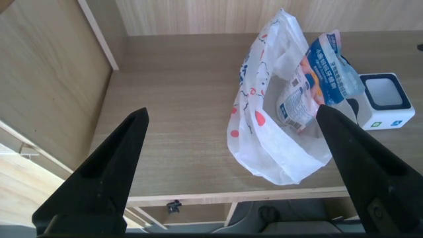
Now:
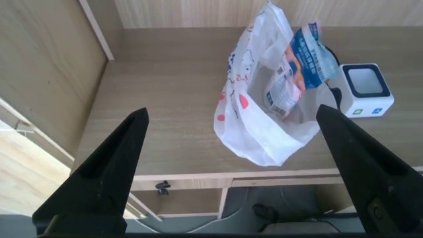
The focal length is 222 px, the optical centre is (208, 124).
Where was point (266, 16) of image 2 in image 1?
[279, 25]
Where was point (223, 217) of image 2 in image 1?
[229, 224]
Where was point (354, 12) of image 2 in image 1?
[367, 17]
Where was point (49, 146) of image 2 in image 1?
[54, 166]
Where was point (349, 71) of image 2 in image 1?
[367, 81]
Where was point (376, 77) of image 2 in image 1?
[395, 87]
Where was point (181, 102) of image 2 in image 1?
[190, 114]
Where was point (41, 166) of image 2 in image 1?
[46, 185]
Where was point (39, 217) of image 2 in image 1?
on the gripper
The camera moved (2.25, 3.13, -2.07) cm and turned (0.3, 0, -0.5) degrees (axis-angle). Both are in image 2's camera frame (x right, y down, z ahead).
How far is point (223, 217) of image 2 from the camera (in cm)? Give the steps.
Match in image 1: (229, 224)
Lens distortion: small
With the camera's turn undone = (229, 224) rotated by (-0.3, 0, 0.5) degrees = (228, 226)
Parallax in y = 226 - 217 = 9 px, too small to triangulate
Depth by eye ≈ 98.5 cm
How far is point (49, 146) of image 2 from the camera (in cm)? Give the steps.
Match in image 1: (54, 166)
Lens distortion: small
With the camera's turn undone = (54, 166) rotated by (-0.3, 0, 0.5) degrees = (53, 166)
Parallax in y = 166 - 146 = 20 px
Pixels from centre = 166 - 124 = 42 px
Depth = (focal length * move down - pixels from centre * move ahead) / parallax = (222 * 3.13 - 42 * (-2.07)) / 20 = (694.86 - (-86.94)) / 20 = 781.8 / 20 = 39.1 cm
